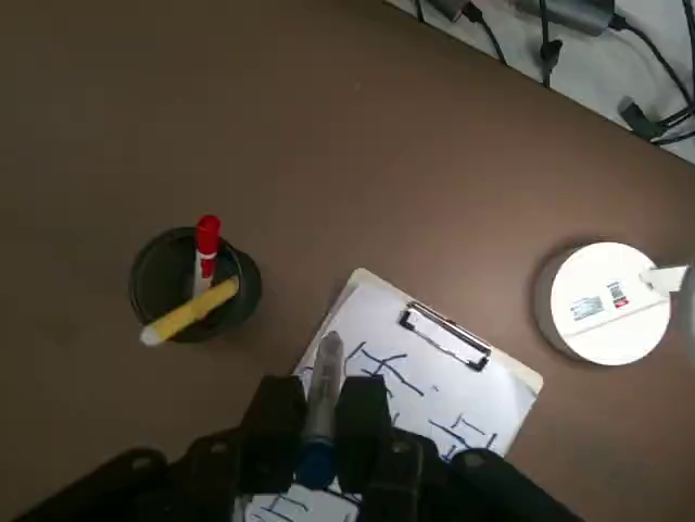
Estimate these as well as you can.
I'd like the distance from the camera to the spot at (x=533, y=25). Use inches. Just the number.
17.9
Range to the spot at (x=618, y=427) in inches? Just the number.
16.6
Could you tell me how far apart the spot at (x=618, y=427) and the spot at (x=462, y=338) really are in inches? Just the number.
7.3
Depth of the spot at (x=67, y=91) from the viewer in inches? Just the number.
16.9
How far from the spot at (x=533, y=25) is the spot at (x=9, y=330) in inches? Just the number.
24.7
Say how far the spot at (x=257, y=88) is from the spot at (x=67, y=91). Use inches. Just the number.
7.7
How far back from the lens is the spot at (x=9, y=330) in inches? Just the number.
16.1
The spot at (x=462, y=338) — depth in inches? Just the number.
16.4
